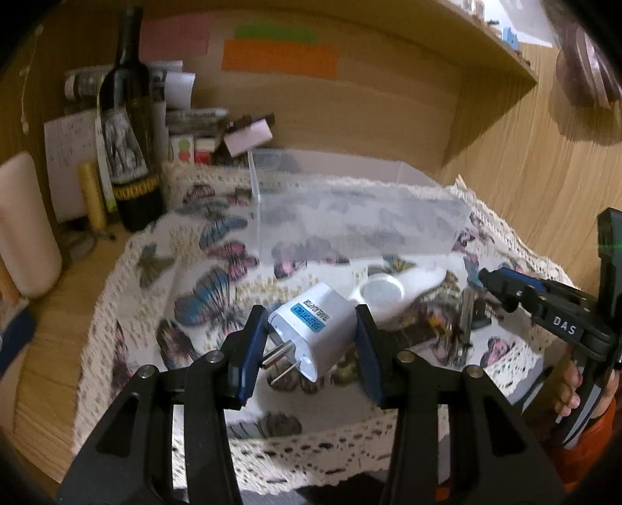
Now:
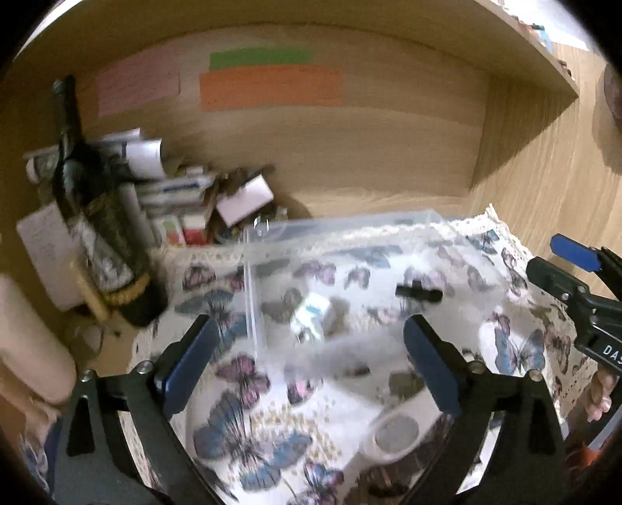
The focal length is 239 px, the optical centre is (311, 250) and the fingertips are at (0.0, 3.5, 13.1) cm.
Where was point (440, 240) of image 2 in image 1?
[412, 197]
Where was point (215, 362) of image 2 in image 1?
[208, 247]
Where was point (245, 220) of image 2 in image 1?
[246, 154]
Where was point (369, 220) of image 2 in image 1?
[350, 170]
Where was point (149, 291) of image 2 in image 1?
[155, 193]
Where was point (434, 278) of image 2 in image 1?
[405, 218]
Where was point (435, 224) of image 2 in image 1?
[408, 186]
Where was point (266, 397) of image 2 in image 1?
[254, 272]
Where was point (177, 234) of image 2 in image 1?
[189, 153]
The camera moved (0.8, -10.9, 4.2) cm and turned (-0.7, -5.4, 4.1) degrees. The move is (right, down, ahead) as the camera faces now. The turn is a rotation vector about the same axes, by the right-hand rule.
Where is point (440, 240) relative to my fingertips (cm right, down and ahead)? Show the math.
In image 1: (412, 197)
Lens distortion: too large to triangulate
Estimated depth ≈ 29.7 cm
Right of the camera ≈ 18.0 cm
Down from the camera ≈ -1.5 cm
Offset = (right, down, depth) - fingertips = (18.0, -1.5, 29.7) - (0.0, 3.5, 13.1) = (18.0, -5.0, 16.6) cm
Would closing now pinch that exact spot? no
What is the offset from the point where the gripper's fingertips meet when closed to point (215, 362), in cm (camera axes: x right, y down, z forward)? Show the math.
In image 1: (208, 247)
Lens distortion: too large to triangulate
Estimated depth ≈ 20.2 cm
Right of the camera ≈ -9.3 cm
Down from the camera ≈ 11.0 cm
Offset = (right, down, depth) - fingertips = (-9.3, 11.0, 20.2) - (0.0, 3.5, 13.1) = (-9.3, 7.5, 7.1) cm
Would closing now pinch that exact spot? no
